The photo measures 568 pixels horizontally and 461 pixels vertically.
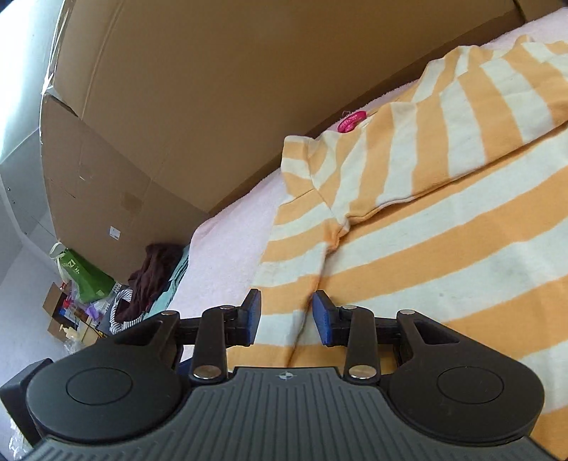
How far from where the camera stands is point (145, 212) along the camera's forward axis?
0.595m

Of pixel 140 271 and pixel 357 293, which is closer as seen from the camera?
pixel 357 293

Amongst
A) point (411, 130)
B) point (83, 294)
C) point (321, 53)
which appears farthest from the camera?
point (83, 294)

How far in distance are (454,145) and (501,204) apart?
66 mm

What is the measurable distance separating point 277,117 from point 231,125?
72 mm

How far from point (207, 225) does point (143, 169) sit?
184mm

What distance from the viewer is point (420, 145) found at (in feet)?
0.610

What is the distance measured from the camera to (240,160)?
413mm

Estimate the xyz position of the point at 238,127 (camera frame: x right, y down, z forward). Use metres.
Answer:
(-0.073, -0.159, 0.359)

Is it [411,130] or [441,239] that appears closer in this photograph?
[441,239]

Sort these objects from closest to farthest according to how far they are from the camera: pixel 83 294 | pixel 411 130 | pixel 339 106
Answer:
pixel 411 130
pixel 339 106
pixel 83 294

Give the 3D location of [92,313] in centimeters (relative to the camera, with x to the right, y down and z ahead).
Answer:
(-105.5, 42.4, 108.3)

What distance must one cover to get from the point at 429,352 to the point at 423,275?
0.269ft

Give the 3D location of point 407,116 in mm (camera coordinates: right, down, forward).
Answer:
(118, -117, 220)

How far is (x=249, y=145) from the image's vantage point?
385 millimetres

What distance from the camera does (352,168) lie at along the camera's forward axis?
0.788ft

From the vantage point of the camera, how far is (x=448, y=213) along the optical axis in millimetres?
139

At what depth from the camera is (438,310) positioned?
0.114 m

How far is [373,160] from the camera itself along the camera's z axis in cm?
22.4

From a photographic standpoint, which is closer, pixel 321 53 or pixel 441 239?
pixel 441 239

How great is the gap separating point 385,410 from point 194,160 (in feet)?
1.475

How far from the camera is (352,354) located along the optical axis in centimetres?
6.7

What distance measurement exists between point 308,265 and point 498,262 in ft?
0.445
